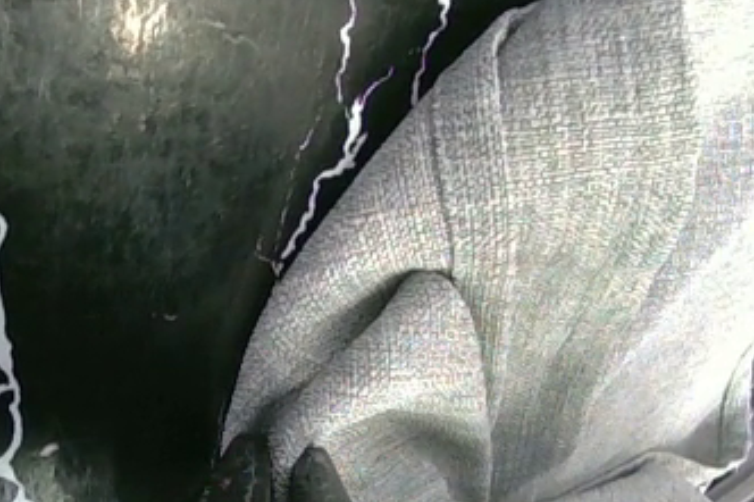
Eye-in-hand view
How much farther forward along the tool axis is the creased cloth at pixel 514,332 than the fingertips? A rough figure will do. 3 centimeters in the pointing direction.
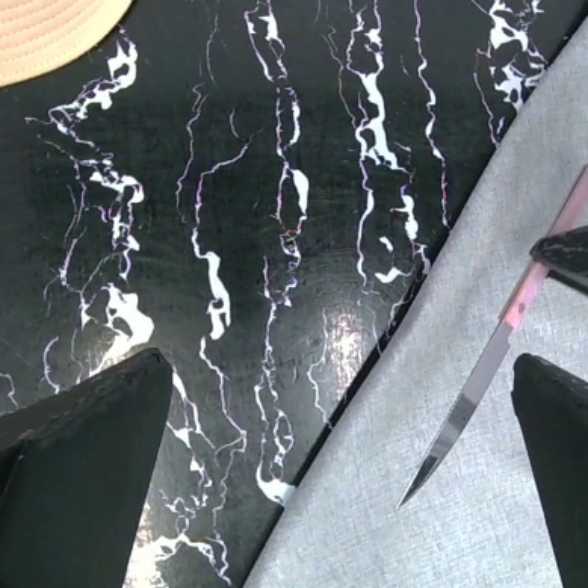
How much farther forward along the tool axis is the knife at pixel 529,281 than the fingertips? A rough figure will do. 15 centimeters in the pointing direction.
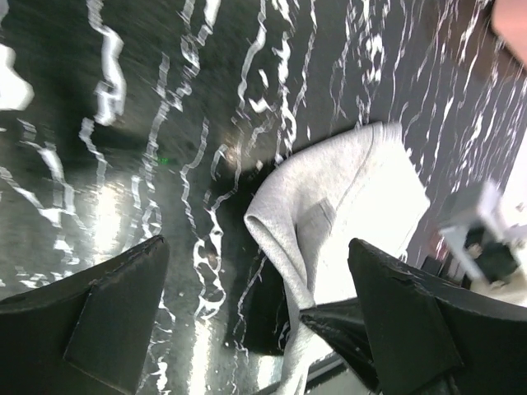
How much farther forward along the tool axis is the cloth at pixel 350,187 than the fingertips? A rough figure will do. 15 centimeters in the pointing direction.
